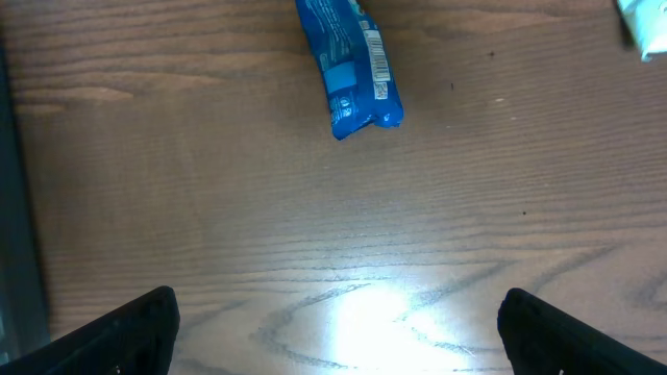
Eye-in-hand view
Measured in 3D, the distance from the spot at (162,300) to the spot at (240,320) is 21.1 centimeters.
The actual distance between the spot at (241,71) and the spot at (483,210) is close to 22.3 centimeters.
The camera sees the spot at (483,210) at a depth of 26.9 centimeters.
